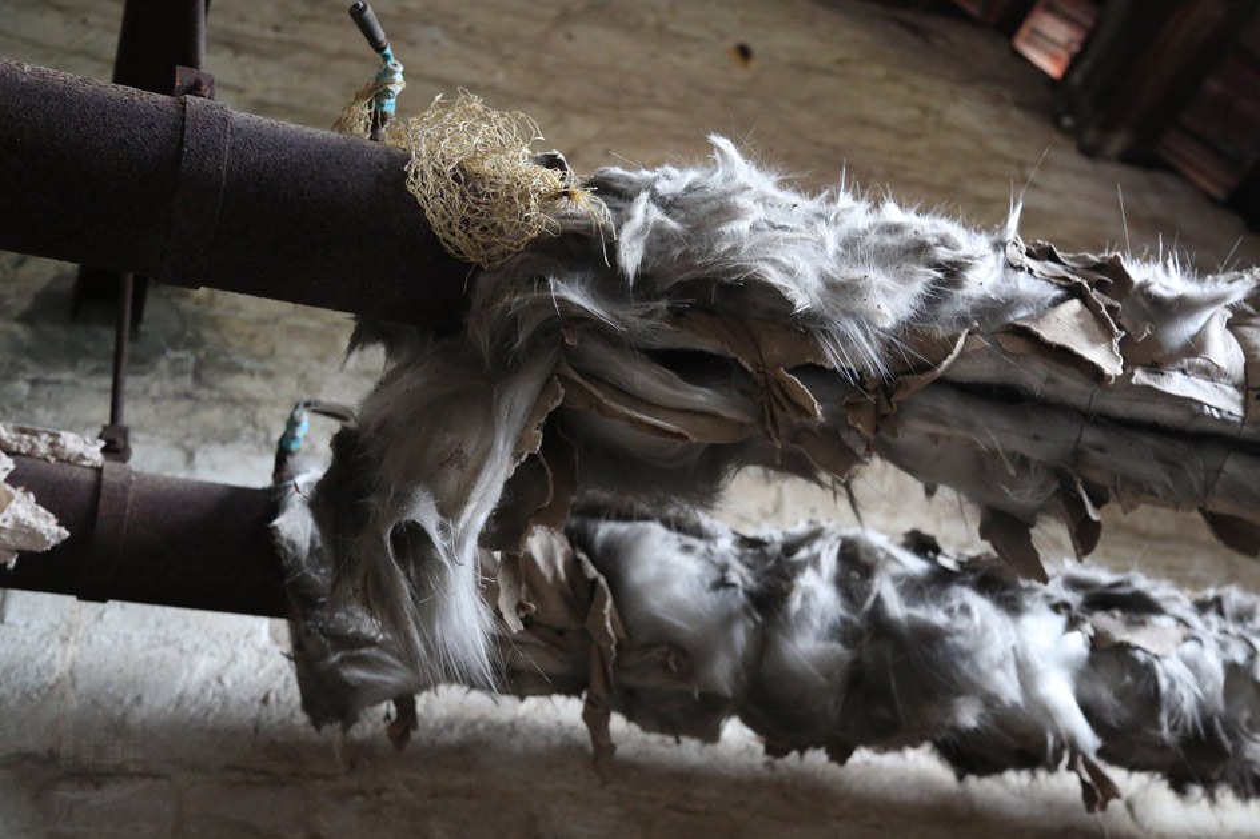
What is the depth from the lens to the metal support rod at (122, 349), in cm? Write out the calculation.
Opposite edges: (128, 273), (115, 426)
Physical span across the line of sight ≈ 20.0 cm
Span in pixels = sqrt((128 - 115)^2 + (426 - 273)^2) = 154 px
Focal length ≈ 1160 px
Distance from the camera = focal length * physical span / span in pixels = 1160 * 20.0 / 154 = 150.6 cm
